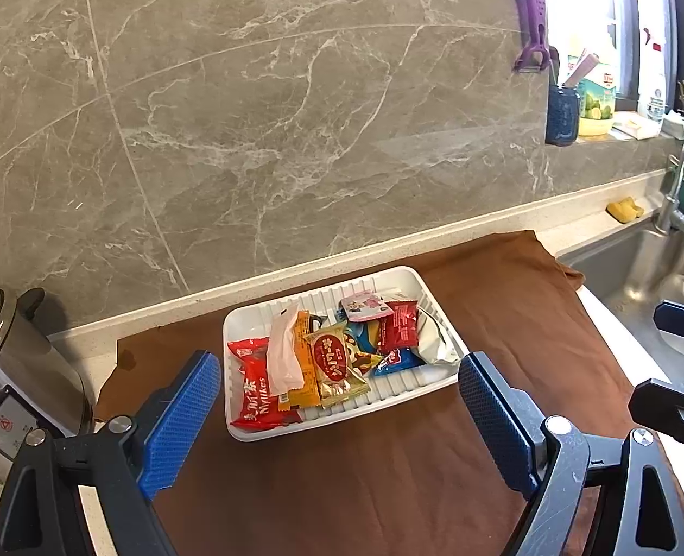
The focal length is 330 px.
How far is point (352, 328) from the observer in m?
0.389

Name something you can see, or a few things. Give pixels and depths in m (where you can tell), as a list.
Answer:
- brown cloth (349,503): 0.275 m
- steel sink (674,286)
- red packet (254,393): 0.326 m
- white ribbed tray (424,291): 0.442 m
- tap (668,213)
- yellow sponge (626,210): 0.578 m

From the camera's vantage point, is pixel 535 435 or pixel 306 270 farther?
pixel 306 270

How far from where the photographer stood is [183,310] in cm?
44.6

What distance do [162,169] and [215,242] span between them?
12.0 cm

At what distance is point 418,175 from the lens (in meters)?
0.441

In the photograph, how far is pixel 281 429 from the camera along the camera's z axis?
0.318 metres

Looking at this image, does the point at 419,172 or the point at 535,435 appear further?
the point at 419,172

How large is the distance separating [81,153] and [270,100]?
0.237 metres

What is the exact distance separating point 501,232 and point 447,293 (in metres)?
0.168

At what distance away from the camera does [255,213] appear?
0.407 meters

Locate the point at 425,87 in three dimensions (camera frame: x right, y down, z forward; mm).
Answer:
(105, -238, 366)

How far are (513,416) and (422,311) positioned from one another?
1.002 feet

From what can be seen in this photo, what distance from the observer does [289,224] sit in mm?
432

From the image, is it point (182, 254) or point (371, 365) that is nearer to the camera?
point (371, 365)

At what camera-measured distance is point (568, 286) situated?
43.0 centimetres

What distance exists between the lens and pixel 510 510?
0.239m

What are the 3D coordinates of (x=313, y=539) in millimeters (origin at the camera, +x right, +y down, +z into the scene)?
(-27, 249, 248)
